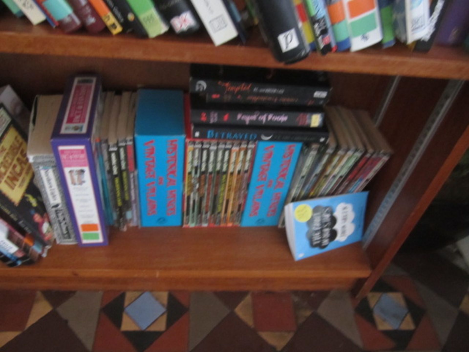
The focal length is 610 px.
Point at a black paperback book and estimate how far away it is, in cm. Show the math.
Pixel: (259, 85)
Endpoints: (190, 81), (329, 90)
Size in pixels = sqrt((329 - 190)^2 + (90 - 81)^2) = 139 px
True size ≈ 19.0 cm
Distance from the camera = focal length * true size / size in pixels = 610 * 19.0 / 139 = 83.4 cm
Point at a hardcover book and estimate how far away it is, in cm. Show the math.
Pixel: (80, 158)
Endpoints: (74, 75), (87, 244)
Size in pixels = sqrt((87 - 74)^2 + (244 - 75)^2) = 169 px
True size ≈ 23.6 cm
Distance from the camera = focal length * true size / size in pixels = 610 * 23.6 / 169 = 85.2 cm
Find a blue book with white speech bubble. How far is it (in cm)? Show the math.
Pixel: (325, 224)
Endpoints: (287, 238), (365, 208)
Size in pixels = sqrt((365 - 287)^2 + (238 - 208)^2) = 84 px
True size ≈ 13.5 cm
Distance from the camera = focal length * true size / size in pixels = 610 * 13.5 / 84 = 98.0 cm
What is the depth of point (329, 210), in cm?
97.9
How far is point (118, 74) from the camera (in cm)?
92.3
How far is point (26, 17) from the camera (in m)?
0.698
